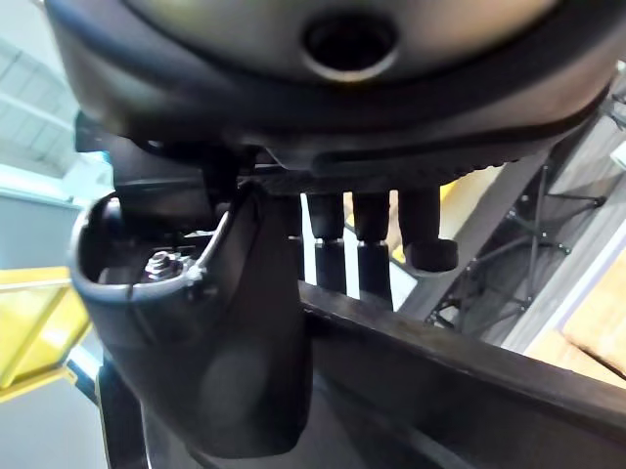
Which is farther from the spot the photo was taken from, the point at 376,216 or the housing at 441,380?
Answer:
the point at 376,216
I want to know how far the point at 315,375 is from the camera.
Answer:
about 8.4 centimeters
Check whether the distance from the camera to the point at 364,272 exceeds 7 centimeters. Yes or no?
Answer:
yes
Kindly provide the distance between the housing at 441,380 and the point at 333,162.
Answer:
about 5.4 centimeters
